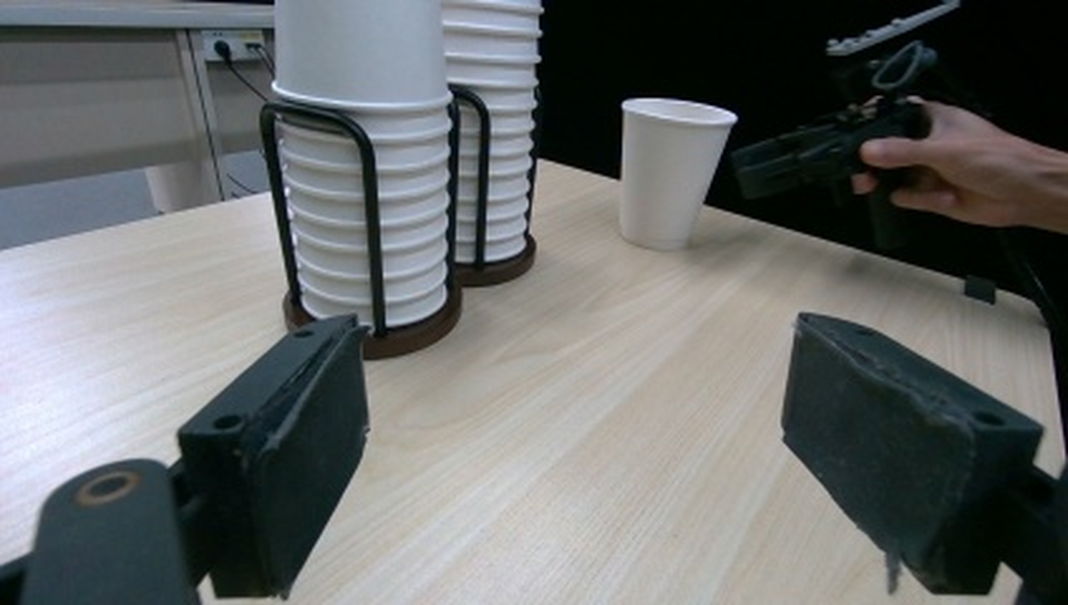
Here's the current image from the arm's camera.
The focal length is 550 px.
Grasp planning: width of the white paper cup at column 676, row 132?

I'd put it at 0.073 metres.

